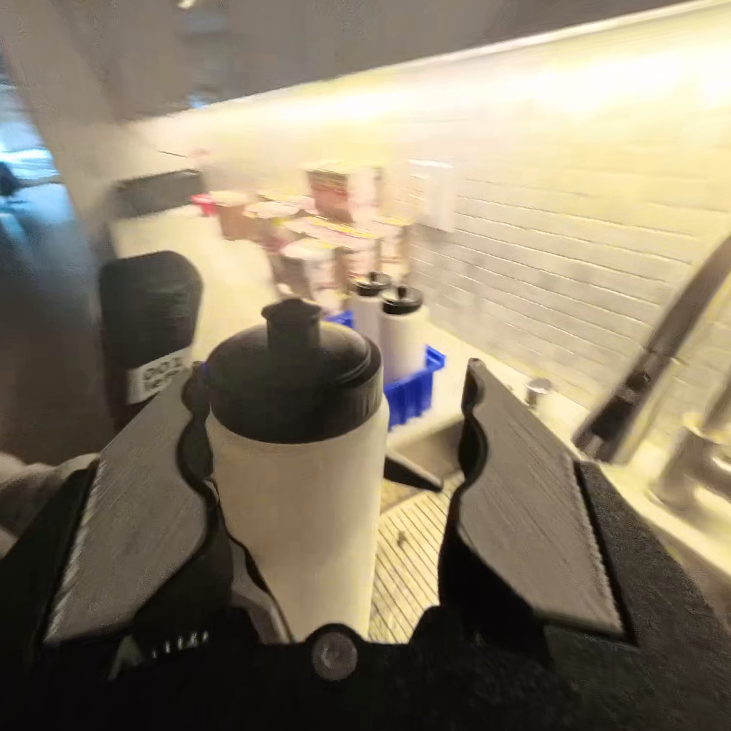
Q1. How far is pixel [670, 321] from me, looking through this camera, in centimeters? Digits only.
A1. 27.4

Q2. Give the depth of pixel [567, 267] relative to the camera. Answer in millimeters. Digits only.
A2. 626

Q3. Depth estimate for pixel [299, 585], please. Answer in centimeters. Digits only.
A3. 15.5

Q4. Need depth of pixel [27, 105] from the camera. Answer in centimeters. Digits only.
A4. 228.9

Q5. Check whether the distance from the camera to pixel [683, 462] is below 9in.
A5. No

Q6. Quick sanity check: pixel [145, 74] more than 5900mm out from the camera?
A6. No

